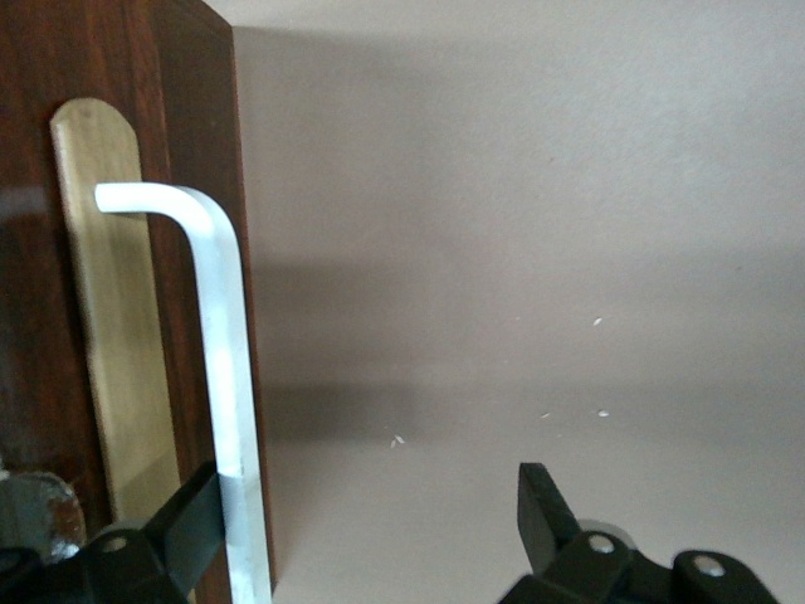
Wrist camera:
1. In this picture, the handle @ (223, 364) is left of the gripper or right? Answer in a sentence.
The lateral correction needed for the handle @ (223, 364) is to the left.
